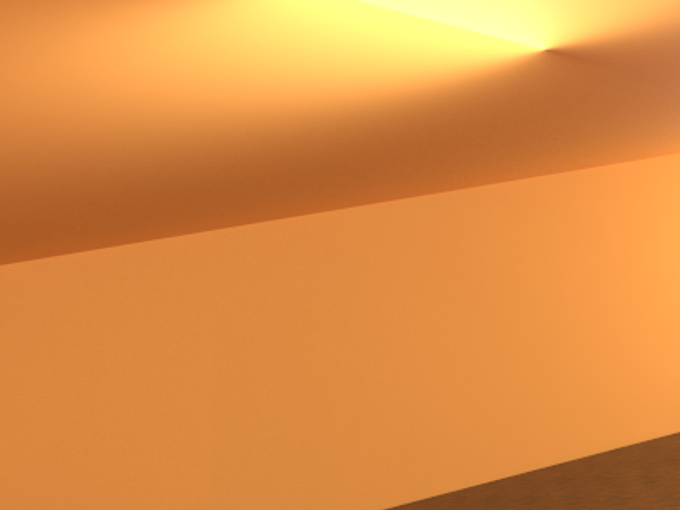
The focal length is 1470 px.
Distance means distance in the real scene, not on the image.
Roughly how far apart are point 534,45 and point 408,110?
0.87m

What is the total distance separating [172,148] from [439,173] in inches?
106

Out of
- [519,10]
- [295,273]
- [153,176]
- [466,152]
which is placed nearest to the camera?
[519,10]

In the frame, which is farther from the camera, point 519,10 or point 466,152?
point 466,152

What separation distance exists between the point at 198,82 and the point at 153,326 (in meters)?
3.86

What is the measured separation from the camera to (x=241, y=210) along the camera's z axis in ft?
24.8

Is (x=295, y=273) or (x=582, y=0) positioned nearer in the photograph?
(x=582, y=0)

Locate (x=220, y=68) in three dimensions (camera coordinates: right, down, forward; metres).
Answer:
(-0.34, -0.53, 4.20)

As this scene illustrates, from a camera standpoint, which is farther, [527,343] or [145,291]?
[527,343]

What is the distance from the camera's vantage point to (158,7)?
3421 millimetres

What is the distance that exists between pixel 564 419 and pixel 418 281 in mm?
1228

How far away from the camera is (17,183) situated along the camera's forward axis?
5409 millimetres

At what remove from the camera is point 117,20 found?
11.4 feet

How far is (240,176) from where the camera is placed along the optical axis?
6391 mm

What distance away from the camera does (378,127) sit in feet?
19.1

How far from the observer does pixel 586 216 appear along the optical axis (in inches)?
357

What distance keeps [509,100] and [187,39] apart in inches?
91.0

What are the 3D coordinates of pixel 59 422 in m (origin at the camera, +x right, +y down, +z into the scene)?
(-1.45, 0.87, 7.78)

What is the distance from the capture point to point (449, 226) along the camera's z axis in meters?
8.72

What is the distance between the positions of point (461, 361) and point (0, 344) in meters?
2.62

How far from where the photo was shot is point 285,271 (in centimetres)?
833

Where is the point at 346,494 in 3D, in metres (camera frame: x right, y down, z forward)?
(0.04, 1.33, 8.26)

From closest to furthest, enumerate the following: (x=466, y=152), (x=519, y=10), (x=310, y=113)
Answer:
1. (x=519, y=10)
2. (x=310, y=113)
3. (x=466, y=152)
